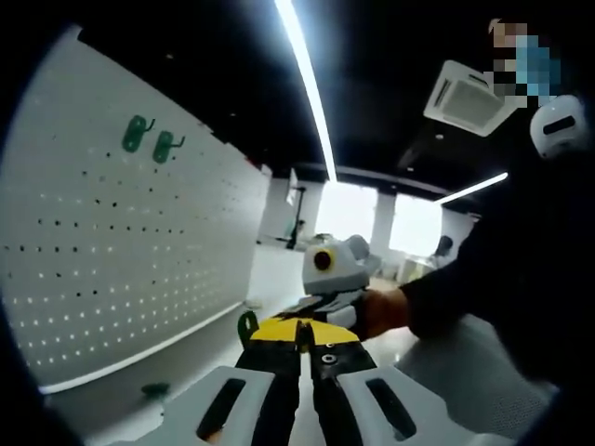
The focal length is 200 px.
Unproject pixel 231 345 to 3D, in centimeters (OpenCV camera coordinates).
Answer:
(-13.3, 22.5, 31.3)

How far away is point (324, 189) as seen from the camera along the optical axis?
5406 millimetres

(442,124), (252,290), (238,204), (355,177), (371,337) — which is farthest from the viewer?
(355,177)

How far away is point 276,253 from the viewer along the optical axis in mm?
1632

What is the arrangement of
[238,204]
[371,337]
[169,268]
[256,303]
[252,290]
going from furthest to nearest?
1. [252,290]
2. [256,303]
3. [238,204]
4. [169,268]
5. [371,337]

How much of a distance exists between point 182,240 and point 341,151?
4296mm

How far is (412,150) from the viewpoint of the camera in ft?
10.19

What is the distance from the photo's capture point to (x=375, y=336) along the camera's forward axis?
230mm

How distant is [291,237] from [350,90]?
6.939ft

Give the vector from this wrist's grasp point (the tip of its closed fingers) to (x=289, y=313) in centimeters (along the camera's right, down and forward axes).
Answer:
(-0.9, 3.8, 6.5)

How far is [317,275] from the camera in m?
0.23

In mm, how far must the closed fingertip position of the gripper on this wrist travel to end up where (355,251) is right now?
135

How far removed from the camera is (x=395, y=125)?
8.494 ft

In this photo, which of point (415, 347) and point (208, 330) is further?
point (208, 330)

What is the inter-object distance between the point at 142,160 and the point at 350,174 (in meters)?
5.40

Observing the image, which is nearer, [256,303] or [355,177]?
[256,303]

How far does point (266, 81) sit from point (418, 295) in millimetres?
2892

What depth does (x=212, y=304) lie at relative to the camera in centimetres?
38.2

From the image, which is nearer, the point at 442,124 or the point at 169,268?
the point at 169,268

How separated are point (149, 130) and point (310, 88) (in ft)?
7.34

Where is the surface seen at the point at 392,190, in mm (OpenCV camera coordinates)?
(2534, -1033, 4963)

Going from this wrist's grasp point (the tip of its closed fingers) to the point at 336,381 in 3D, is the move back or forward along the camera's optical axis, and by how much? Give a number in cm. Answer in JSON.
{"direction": "back", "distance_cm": 7.2}

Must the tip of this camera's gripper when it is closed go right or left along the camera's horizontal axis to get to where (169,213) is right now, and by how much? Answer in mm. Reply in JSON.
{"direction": "left", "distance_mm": 186}

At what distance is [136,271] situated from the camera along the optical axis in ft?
0.61

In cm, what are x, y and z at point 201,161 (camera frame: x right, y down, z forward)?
(-16.1, -10.8, 27.9)

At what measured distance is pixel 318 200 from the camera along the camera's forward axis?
5.42 m

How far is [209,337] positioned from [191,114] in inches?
129.37
